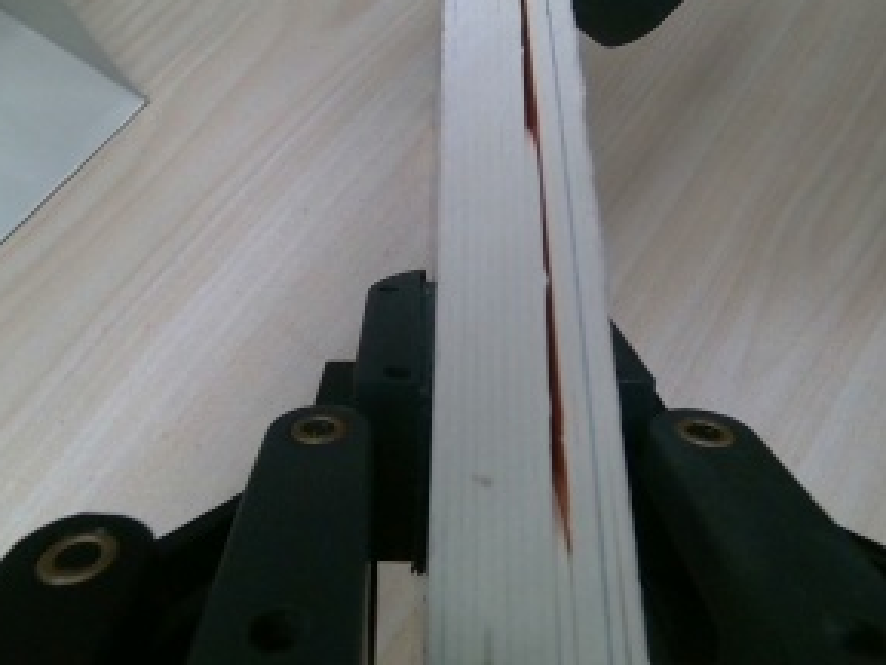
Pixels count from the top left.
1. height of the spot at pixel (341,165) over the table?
0.0 cm
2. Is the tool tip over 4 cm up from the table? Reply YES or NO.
YES
